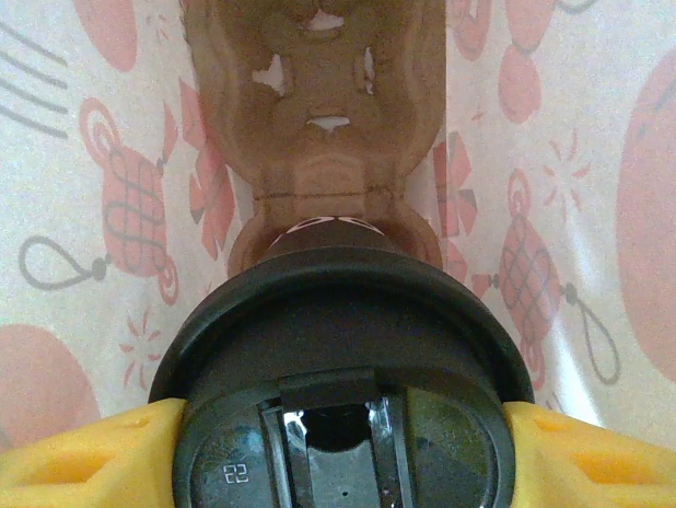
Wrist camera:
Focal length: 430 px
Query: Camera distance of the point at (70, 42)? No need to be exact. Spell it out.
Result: Nine centimetres
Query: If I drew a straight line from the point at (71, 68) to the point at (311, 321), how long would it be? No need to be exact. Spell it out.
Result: Eight centimetres
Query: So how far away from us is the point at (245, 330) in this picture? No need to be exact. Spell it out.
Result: Nine centimetres
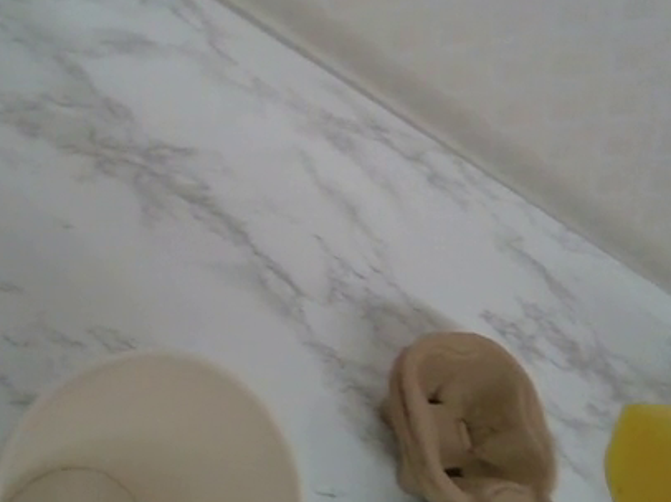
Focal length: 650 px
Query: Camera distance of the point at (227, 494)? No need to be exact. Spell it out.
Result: Twenty-two centimetres
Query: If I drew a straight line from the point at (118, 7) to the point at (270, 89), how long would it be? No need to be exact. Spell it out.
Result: Fourteen centimetres
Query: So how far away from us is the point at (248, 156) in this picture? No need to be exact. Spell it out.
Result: Forty-eight centimetres
